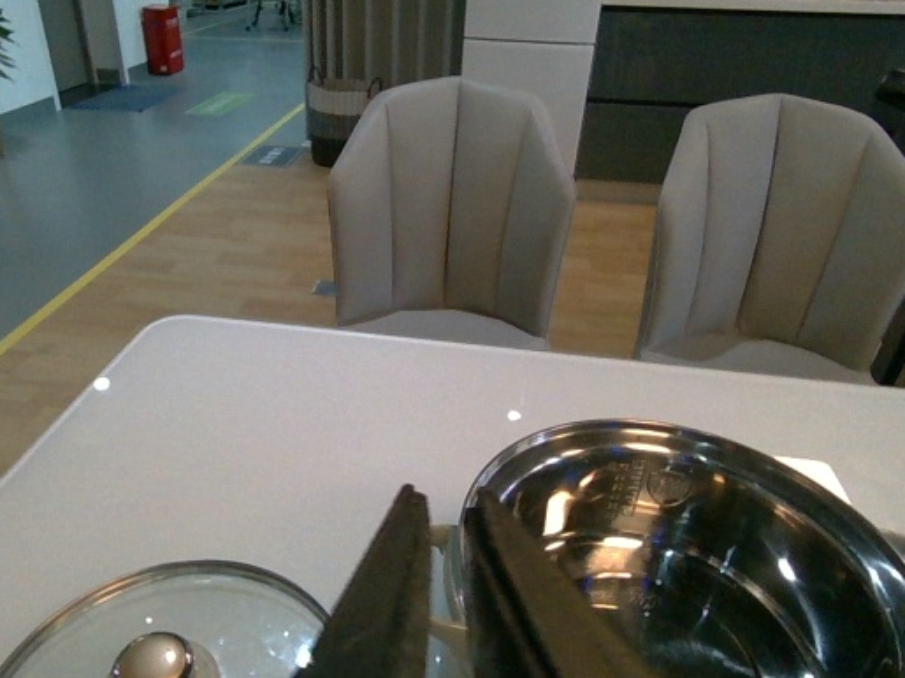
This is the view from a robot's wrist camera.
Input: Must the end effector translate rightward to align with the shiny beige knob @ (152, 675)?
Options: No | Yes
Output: No
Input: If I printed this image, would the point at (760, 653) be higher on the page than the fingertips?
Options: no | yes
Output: no
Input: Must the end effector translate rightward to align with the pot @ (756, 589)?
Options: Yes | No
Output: Yes
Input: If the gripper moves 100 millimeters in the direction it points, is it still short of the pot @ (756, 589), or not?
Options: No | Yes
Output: Yes
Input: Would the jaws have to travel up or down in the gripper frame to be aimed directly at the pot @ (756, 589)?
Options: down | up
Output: down
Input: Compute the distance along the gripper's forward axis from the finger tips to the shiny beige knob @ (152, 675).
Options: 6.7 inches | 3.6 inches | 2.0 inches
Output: 6.7 inches
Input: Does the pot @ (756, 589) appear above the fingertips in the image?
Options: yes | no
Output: no
